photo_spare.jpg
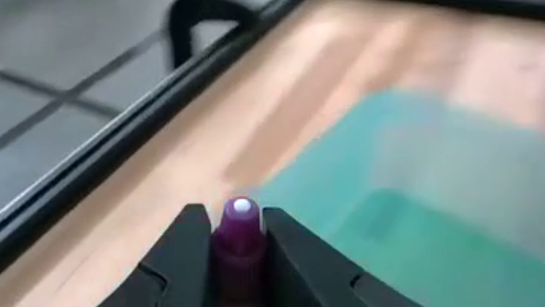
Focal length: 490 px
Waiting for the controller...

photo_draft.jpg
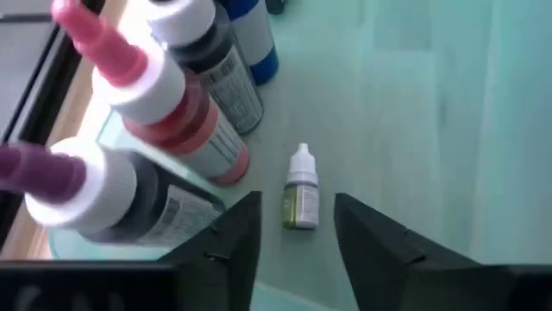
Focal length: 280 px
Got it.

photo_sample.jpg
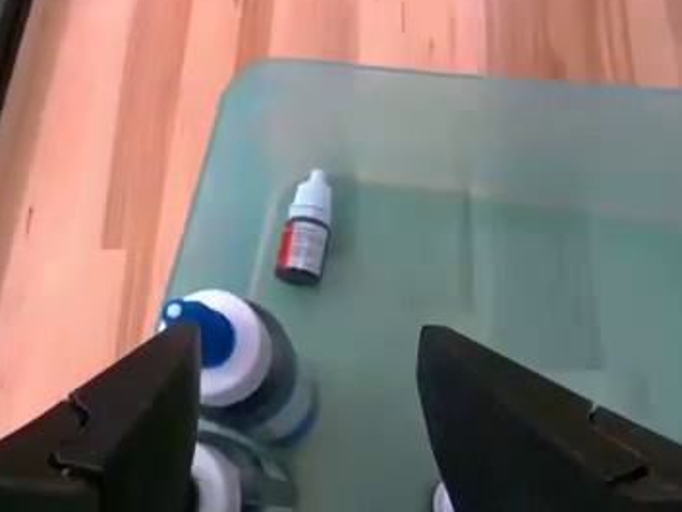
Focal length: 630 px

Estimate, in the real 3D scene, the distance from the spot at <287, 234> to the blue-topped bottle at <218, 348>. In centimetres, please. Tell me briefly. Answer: About 11 centimetres apart.
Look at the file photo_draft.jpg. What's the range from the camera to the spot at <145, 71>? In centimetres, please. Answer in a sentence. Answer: The camera is 9 centimetres from the spot at <145, 71>.
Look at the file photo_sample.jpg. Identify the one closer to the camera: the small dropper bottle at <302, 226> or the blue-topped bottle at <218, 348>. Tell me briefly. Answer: Looks like the blue-topped bottle.
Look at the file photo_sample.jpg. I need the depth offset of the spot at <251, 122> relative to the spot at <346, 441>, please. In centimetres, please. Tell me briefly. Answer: About 6 centimetres.
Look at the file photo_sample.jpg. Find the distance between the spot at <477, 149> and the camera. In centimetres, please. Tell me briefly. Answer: Roughly 27 centimetres from the viewpoint.
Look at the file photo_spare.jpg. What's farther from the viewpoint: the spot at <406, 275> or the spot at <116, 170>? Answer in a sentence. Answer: The spot at <116, 170> is further.
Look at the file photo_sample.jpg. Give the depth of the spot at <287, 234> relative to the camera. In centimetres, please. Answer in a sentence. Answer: I'd estimate 25 centimetres.
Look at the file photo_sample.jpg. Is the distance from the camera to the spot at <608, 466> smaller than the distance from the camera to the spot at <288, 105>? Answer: Yes.
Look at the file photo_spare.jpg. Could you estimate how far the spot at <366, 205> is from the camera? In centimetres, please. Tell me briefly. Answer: 32 centimetres, roughly.
